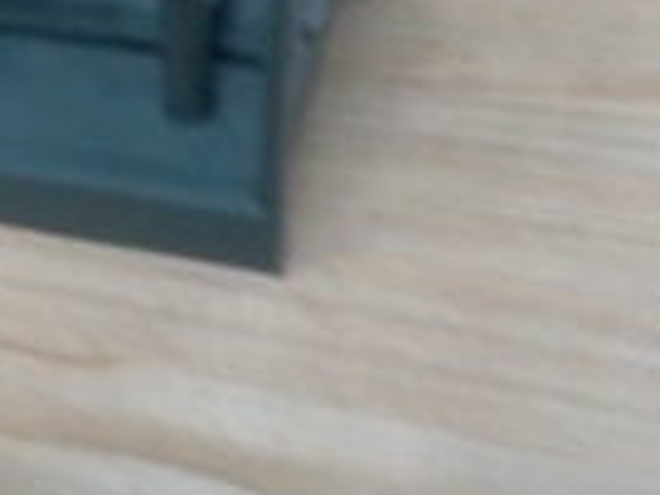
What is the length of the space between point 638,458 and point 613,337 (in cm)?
2.3

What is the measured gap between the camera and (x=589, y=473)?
0.151m

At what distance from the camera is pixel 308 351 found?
0.165m

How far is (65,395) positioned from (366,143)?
0.252ft

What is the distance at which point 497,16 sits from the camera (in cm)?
23.1

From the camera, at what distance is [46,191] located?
0.573ft

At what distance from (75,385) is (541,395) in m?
0.070

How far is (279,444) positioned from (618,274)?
0.065 metres

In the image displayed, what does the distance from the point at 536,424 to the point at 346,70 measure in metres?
0.090

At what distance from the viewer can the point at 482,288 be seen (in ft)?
0.575

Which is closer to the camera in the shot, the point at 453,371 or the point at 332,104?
the point at 453,371

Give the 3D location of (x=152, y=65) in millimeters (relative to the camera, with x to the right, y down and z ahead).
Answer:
(-31, -32, 185)

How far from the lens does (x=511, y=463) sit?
5.97 inches

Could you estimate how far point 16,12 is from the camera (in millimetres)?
191

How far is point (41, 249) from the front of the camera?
179 mm

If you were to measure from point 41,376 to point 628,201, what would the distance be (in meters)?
0.105

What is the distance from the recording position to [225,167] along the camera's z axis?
17.2cm

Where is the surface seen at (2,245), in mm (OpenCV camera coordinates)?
(-57, 0, 179)

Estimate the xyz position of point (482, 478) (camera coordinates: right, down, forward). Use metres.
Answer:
(0.021, 0.033, 0.150)
